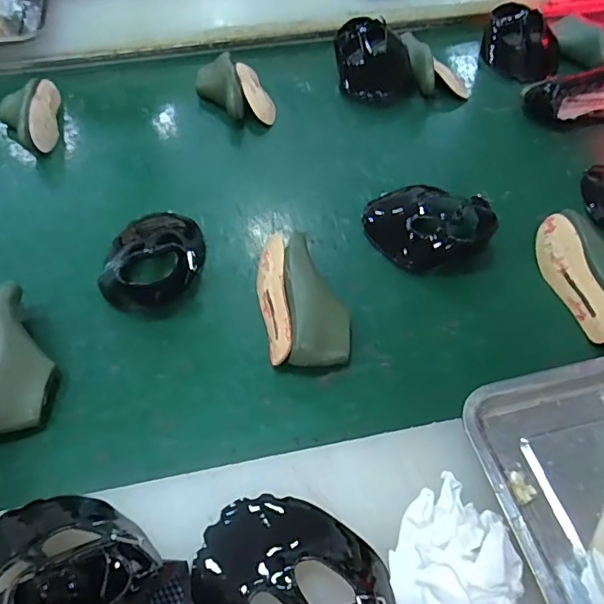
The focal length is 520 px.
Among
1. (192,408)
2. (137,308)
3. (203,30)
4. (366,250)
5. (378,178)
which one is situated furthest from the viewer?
(203,30)

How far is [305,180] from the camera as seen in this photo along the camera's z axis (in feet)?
2.643

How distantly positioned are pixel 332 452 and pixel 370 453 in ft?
0.119

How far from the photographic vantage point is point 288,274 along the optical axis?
61.6cm

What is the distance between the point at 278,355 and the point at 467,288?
0.886 ft

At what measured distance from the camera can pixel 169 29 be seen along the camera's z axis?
3.479ft

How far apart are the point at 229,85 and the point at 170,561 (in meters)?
0.718

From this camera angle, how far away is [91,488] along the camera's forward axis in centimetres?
51.4

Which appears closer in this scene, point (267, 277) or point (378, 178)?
point (267, 277)

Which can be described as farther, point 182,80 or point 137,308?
point 182,80

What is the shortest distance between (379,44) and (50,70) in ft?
2.022

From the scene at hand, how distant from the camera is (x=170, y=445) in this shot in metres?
0.549

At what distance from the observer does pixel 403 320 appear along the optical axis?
2.112ft

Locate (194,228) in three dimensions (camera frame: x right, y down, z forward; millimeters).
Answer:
(-147, -101, 715)

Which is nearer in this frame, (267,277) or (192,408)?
(192,408)

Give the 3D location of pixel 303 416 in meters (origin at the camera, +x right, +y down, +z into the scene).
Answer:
(0.002, 0.124, 0.565)

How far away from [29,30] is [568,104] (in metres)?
1.024

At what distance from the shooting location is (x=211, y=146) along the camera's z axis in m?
0.867

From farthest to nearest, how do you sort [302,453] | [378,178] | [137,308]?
1. [378,178]
2. [137,308]
3. [302,453]

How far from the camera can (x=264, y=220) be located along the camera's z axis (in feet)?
2.460

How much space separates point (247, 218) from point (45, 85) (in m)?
0.472

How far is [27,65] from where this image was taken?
97.9cm

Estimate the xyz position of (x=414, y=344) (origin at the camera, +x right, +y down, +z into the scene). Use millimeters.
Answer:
(136, 51, 626)
